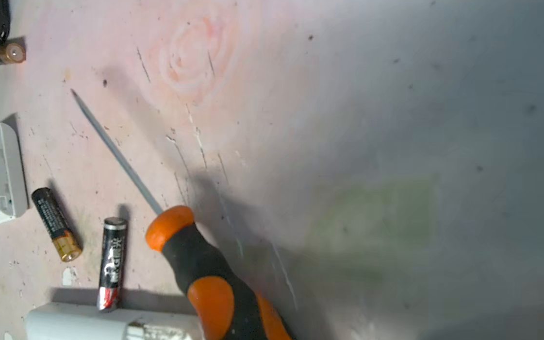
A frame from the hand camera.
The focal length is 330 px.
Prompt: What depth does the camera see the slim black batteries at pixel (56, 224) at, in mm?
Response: About 171 mm.

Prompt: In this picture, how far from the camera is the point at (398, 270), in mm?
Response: About 98 mm.

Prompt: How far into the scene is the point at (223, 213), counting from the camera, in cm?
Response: About 12.7 cm.

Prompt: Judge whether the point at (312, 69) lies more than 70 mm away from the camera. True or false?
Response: True.

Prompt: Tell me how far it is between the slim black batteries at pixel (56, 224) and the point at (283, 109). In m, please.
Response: About 0.143 m.

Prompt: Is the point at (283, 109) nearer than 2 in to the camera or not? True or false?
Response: False.

